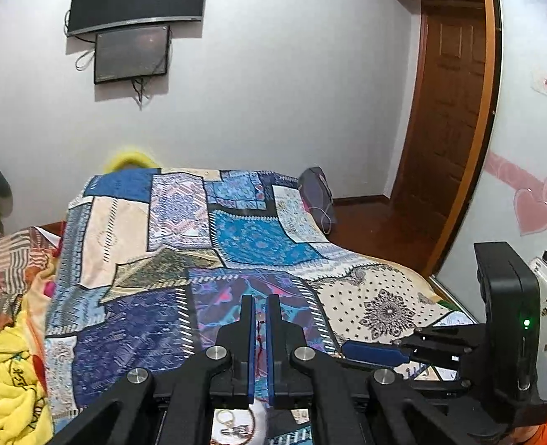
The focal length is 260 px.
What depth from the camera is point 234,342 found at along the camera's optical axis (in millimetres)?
83

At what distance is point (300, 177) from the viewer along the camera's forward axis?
178.0 centimetres

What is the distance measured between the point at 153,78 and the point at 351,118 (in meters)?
1.358

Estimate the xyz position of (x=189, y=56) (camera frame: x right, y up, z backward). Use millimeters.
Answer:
(-438, 905, -1116)

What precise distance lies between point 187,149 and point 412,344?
57.69 inches

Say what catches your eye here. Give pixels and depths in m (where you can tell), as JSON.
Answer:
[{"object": "yellow blanket", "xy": [7, 387]}, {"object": "thin red cord", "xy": [259, 339]}, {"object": "wooden door", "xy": [444, 116], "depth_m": 1.523}, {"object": "dark bag", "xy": [315, 190], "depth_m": 1.661}]

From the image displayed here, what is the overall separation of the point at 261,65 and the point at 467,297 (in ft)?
5.584

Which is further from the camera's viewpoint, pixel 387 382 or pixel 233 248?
pixel 233 248

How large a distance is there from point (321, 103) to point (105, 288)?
1637 mm

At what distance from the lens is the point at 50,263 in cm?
49.9

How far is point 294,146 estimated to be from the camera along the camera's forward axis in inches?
66.18

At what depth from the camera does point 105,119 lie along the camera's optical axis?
1.085 metres

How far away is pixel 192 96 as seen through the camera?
124.6cm

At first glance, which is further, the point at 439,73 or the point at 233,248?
the point at 439,73

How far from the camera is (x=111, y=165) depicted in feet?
4.000

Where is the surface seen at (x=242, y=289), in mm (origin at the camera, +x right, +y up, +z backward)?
(-48, -106, -390)

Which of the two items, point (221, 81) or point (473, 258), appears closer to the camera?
point (473, 258)

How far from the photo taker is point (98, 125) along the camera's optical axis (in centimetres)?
107.7
